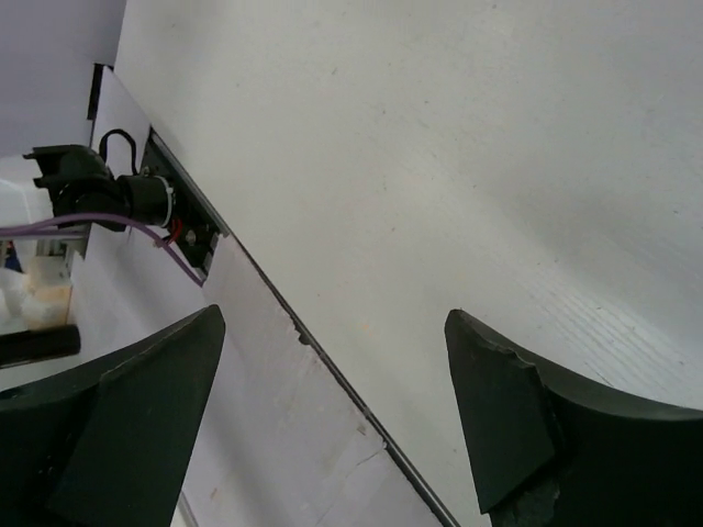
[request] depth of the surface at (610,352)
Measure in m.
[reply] 0.237
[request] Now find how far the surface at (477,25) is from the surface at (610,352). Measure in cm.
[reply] 21.5
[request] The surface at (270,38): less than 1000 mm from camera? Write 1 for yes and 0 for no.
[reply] 1
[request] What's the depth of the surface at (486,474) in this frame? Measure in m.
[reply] 0.109
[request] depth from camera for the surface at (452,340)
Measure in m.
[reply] 0.145
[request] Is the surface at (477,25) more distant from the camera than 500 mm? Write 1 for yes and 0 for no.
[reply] 0
